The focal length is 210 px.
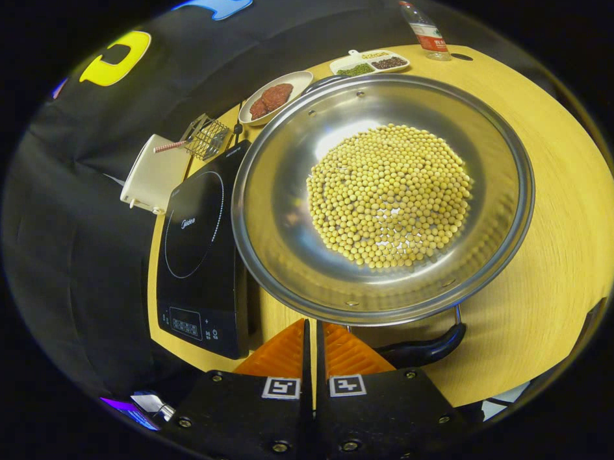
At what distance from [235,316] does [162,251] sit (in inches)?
10.69

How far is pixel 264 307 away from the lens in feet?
0.786

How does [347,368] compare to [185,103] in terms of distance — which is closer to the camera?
[347,368]

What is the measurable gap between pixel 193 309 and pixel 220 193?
191 millimetres

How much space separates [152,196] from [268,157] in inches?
15.58

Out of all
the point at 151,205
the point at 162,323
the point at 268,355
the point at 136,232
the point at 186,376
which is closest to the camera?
the point at 268,355

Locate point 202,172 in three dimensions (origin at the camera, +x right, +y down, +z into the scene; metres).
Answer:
(-0.195, -0.124, 0.343)

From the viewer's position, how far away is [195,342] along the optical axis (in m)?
0.224

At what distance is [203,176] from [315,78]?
37.1 cm

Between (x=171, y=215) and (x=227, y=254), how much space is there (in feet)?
0.790

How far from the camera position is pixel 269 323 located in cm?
22.9

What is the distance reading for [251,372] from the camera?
0.232 feet

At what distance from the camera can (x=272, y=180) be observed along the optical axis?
232 mm

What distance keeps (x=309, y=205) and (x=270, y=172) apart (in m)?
0.065

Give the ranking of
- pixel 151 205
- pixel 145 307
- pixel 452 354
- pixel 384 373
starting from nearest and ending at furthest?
pixel 384 373, pixel 452 354, pixel 151 205, pixel 145 307

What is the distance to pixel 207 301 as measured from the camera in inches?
9.00

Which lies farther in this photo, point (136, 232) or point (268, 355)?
point (136, 232)

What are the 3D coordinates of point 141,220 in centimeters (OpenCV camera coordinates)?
(-71.1, -5.4, 69.0)

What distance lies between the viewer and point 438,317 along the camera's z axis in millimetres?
139

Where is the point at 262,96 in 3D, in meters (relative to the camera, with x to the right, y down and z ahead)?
(-0.106, -0.361, 0.392)

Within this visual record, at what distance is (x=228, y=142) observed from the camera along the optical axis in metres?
0.433

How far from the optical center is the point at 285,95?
0.378 metres

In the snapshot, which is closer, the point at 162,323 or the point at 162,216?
the point at 162,323
